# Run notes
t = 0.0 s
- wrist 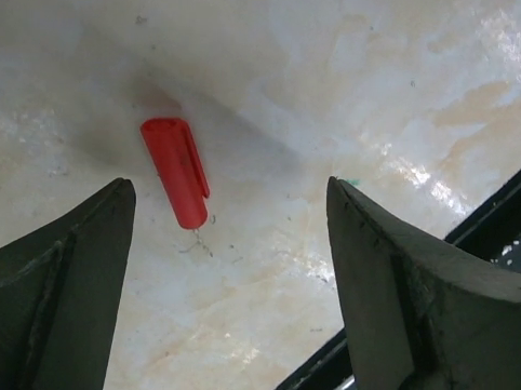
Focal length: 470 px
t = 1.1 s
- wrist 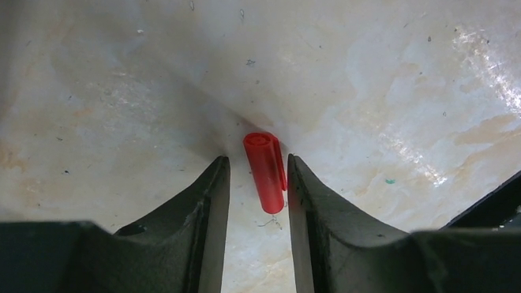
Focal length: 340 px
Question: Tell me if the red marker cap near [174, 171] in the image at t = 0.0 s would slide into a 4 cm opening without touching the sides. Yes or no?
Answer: yes

